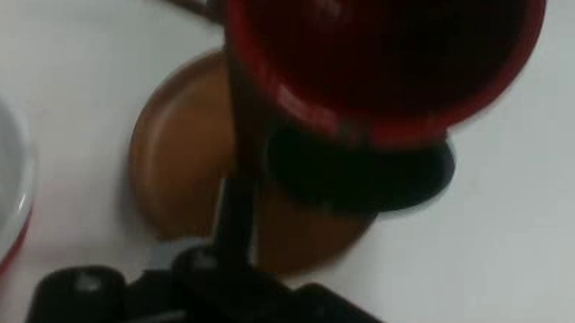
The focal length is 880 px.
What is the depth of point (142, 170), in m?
0.496
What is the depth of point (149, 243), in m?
0.494
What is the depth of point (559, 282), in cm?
47.9
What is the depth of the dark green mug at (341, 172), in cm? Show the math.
Actual size ≈ 8.5 cm
Endpoints: (267, 166), (449, 182)
Apparent size = √((449 − 267)² + (182 − 166)²) = 183 px
Depth = focal length × actual size ÷ apparent size = 880 × 8.5 ÷ 183 = 40.9 cm
